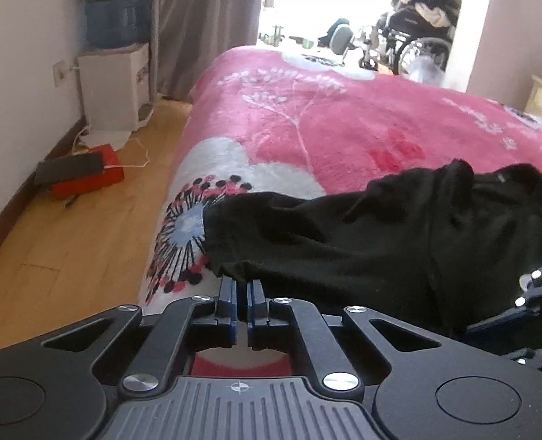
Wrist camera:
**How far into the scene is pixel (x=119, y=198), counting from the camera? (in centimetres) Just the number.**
100.0

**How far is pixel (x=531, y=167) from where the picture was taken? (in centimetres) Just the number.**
39.5

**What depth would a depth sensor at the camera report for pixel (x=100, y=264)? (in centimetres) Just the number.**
80.2

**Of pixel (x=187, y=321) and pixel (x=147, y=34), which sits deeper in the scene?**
pixel (x=147, y=34)

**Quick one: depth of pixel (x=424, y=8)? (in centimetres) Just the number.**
163.5

